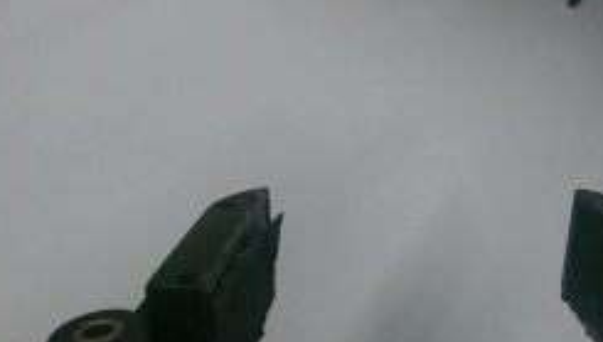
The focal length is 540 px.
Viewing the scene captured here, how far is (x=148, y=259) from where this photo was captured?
7.27 inches

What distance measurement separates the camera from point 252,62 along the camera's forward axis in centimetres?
23.9

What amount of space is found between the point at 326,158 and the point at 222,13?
0.311ft

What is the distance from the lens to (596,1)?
272 mm

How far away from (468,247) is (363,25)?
0.122m

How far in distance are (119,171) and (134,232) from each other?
27 millimetres

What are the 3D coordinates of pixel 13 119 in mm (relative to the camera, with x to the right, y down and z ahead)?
(-108, -19, 219)

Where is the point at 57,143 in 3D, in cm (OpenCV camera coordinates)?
(-8.9, -1.0, 21.2)

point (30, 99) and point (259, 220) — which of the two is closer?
point (259, 220)

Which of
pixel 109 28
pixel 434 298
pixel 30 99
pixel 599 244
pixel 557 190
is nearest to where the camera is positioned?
pixel 599 244

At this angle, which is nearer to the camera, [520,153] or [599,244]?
[599,244]

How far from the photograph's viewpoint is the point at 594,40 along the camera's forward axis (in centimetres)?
25.4

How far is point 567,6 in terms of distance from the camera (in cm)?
27.0

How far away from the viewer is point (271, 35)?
0.250 m

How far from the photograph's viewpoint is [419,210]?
19.6cm

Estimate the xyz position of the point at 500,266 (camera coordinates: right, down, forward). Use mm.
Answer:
(71, 34, 182)

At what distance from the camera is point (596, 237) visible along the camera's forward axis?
0.086 m

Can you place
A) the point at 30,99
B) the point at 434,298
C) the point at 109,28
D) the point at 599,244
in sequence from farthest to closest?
1. the point at 109,28
2. the point at 30,99
3. the point at 434,298
4. the point at 599,244

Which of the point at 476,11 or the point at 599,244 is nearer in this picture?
the point at 599,244

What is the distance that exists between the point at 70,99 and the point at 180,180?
0.061 meters

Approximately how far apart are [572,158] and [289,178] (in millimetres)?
118

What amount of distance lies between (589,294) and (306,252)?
0.361ft

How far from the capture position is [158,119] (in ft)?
0.722
